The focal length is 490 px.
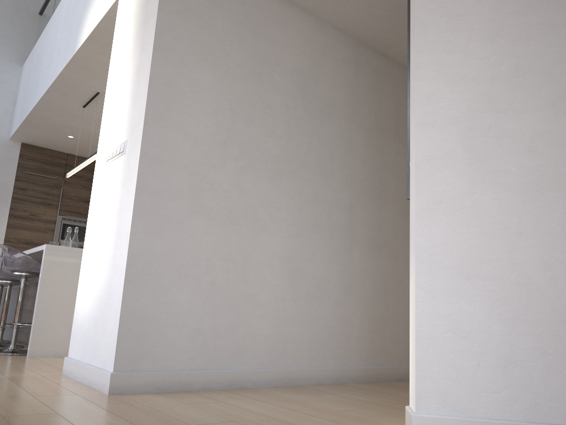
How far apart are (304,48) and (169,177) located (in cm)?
143

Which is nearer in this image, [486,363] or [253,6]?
[486,363]

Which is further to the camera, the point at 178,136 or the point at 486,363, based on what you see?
the point at 178,136

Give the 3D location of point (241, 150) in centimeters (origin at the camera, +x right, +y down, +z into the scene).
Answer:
(-25, -37, 293)

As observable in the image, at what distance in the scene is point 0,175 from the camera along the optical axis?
6401mm

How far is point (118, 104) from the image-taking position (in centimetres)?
297

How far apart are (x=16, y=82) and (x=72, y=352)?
5.21 m

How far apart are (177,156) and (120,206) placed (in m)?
0.40

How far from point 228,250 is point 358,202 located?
1.16 m

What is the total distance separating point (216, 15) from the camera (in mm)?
2947

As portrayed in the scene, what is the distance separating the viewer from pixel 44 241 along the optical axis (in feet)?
21.7

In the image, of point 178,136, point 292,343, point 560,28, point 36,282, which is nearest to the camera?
point 560,28

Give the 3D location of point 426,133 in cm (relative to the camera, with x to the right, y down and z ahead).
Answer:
(56, -31, 190)

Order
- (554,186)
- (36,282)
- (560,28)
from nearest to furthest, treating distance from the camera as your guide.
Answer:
(554,186)
(560,28)
(36,282)

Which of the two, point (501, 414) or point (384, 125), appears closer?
point (501, 414)

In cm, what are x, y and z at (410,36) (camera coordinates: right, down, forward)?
(56, -77, 214)

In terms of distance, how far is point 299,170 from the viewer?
320 centimetres

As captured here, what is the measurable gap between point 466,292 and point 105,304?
1774 millimetres

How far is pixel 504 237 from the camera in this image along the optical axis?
5.85ft

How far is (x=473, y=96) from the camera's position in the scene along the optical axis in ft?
6.27

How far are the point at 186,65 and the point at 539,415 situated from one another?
2.35 meters

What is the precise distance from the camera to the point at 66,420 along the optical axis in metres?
1.72

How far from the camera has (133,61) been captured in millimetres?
2881
